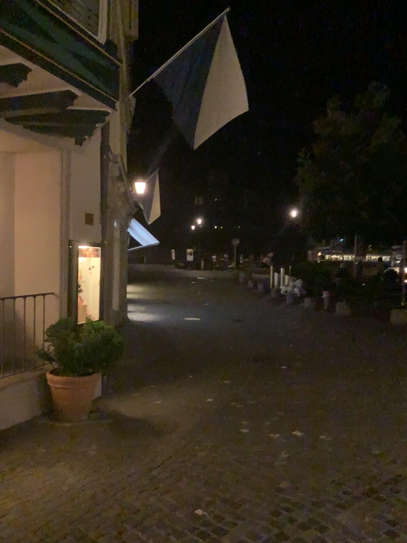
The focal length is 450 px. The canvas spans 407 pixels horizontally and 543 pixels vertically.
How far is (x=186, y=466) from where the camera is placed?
365cm

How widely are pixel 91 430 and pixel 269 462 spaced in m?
1.75

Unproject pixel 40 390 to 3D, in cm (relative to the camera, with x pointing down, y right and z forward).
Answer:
(134, -174, 483)

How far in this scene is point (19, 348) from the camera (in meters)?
4.75

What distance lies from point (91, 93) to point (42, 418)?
10.6 feet

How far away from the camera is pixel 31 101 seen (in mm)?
3764

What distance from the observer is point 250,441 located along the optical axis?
167 inches

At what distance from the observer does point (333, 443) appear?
13.8ft

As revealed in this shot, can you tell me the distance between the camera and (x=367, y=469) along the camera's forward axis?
373 centimetres

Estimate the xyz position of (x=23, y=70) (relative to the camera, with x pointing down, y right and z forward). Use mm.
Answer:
(-1459, -1339, 3365)

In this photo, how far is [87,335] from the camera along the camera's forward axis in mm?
4684

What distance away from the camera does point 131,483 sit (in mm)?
3340

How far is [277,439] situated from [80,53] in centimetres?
386

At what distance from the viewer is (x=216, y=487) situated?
130 inches

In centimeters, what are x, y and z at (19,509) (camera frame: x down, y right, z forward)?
(160, -120, 295)
